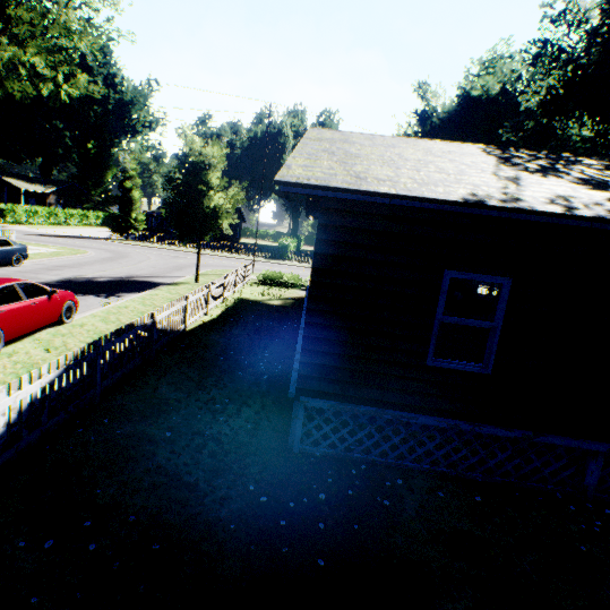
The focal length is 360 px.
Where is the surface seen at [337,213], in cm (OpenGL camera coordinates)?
(51, 146, -571)

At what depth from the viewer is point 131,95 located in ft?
196

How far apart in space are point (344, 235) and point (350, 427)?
3.34 m

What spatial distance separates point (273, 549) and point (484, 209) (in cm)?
491

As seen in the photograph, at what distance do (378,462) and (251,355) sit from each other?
17.2ft

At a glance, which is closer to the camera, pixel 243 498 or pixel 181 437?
pixel 243 498

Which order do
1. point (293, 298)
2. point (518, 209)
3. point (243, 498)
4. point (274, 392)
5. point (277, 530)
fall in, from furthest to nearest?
point (293, 298) > point (274, 392) > point (243, 498) > point (277, 530) > point (518, 209)

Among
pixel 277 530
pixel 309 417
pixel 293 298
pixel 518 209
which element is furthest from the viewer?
pixel 293 298

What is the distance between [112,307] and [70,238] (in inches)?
1100

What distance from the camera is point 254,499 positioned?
5.36 metres

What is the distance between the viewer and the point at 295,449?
6.59 metres

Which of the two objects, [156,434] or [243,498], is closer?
[243,498]

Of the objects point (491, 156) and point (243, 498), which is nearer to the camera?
point (243, 498)

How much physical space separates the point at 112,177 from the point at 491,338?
7458 centimetres

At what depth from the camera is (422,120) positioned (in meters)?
65.5

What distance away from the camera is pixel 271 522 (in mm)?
5019

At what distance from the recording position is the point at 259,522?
4990 mm

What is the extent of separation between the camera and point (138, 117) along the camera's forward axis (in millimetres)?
65012

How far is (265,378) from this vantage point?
371 inches

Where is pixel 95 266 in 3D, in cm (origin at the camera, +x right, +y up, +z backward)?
(-1301, 241, -2167)

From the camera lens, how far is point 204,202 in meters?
19.0

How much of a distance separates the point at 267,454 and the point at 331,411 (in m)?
1.33

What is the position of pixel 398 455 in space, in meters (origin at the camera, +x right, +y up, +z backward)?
(1.73, -2.78, -7.01)
